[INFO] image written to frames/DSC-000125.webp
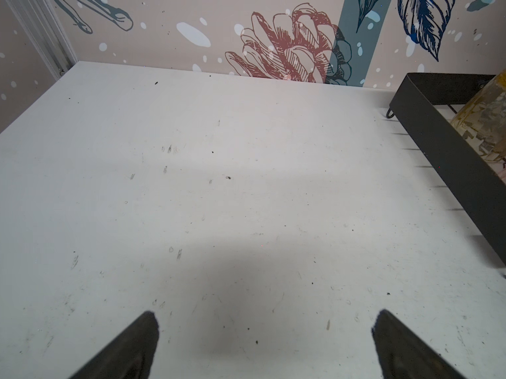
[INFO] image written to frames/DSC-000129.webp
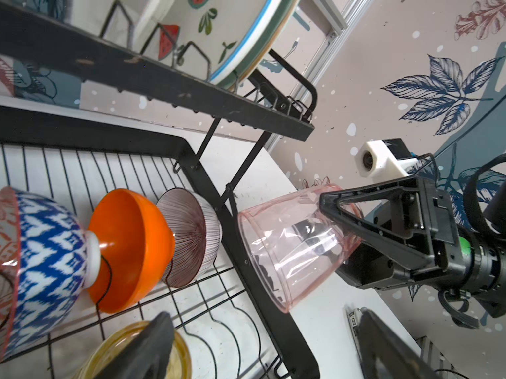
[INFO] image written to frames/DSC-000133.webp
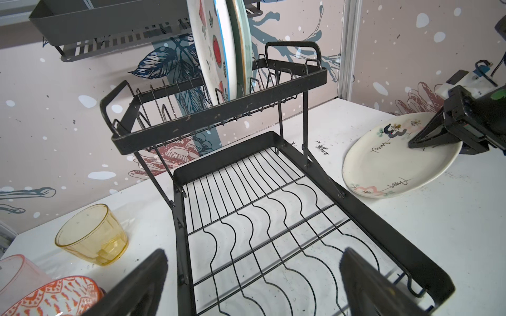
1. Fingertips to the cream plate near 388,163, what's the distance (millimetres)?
The cream plate near 388,163 is located 411 millimeters from the end effector's fingertips.
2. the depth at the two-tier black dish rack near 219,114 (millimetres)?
From the viewpoint of this photo, the two-tier black dish rack near 219,114 is 196 millimeters away.
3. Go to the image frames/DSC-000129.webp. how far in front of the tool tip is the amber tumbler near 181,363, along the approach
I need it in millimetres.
Projected onto the approach axis, the distance from the fingertips to the amber tumbler near 181,363 comes to 25 millimeters.
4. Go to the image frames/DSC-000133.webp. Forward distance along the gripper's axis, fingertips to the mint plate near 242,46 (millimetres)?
Only counting the approach direction, the mint plate near 242,46 is forward of the fingertip plane by 145 millimeters.
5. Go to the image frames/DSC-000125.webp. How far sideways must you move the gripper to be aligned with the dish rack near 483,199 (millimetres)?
For the fingers to line up with the dish rack near 483,199, the hand should shift 261 millimeters to the right.
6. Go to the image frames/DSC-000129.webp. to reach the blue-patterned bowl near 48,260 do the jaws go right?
no
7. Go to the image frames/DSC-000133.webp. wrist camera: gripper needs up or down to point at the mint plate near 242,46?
As shown by the wrist cam, the gripper reaches the mint plate near 242,46 in aim by moving up.
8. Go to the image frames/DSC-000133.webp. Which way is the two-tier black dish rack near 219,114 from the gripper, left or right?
The side of the gripper that the two-tier black dish rack near 219,114 is on is the left.
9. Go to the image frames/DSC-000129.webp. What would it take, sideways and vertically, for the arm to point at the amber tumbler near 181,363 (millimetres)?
In the wrist camera view, aligning the jaws with the amber tumbler near 181,363 takes a move of 54 millimeters to the left and 75 millimeters down.
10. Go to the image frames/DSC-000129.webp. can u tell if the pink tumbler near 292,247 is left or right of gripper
Aligning the TCP with the pink tumbler near 292,247 requires a shift to the right.
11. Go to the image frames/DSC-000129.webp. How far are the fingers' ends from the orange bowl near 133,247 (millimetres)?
Measured at the fingertips, my distance to the orange bowl near 133,247 is 206 millimeters.
